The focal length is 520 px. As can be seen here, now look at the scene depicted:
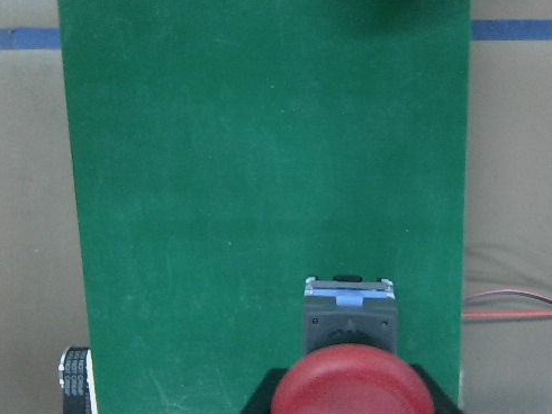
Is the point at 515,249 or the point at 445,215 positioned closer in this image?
the point at 445,215

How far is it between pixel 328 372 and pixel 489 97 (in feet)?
0.609

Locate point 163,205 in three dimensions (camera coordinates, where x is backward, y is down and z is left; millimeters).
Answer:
(-199, -1, 42)

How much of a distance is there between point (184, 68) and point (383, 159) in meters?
0.080

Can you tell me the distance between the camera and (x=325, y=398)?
13.0cm

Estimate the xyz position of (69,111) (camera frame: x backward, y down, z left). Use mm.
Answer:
(-193, -34, 75)

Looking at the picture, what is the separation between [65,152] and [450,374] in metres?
0.210

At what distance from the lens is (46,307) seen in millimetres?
285

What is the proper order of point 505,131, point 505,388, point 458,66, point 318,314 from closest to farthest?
1. point 318,314
2. point 458,66
3. point 505,131
4. point 505,388

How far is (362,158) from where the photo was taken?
0.194 m

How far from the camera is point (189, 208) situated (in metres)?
0.199

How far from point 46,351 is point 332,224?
185mm

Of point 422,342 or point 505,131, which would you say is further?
point 505,131

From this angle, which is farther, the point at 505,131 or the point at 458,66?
the point at 505,131

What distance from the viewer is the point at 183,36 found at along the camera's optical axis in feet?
0.616

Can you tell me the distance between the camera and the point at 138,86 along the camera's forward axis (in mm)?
191

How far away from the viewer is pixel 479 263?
273 millimetres

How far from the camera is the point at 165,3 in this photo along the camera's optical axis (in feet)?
0.610

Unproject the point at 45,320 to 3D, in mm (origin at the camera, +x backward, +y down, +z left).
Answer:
(-286, 60, 123)

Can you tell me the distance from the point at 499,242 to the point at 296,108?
14.8cm

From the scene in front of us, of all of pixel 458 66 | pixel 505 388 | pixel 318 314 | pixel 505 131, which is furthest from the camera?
pixel 505 388

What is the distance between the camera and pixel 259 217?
7.86 inches

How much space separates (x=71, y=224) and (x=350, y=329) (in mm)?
176
